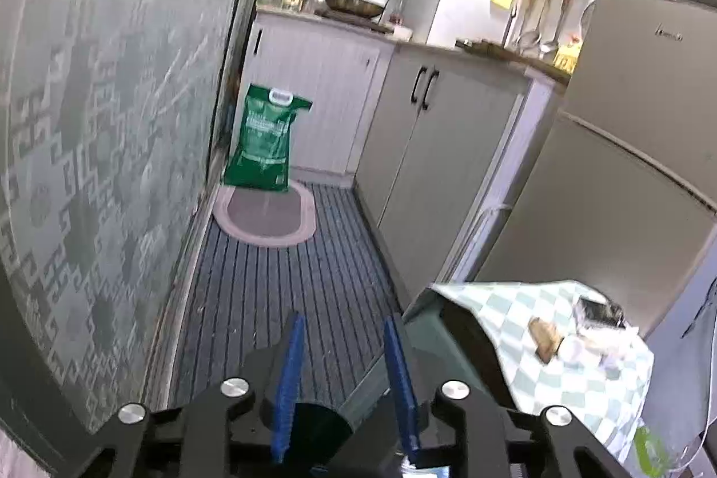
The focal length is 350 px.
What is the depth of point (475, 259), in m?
0.797
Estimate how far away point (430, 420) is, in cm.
7.0
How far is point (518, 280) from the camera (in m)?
0.649
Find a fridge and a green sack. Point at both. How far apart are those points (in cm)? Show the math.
Fridge: at (642, 239), depth ≈ 37.7 cm
Green sack: at (258, 164), depth ≈ 134.5 cm
Difference in the image plane ≈ 82.3 cm
Depth difference = 134.5 - 37.7 = 96.8 cm
Straight-line distance = √(difference in the image plane² + depth difference²) = √(82.3² + 96.8²) = 127.1 cm
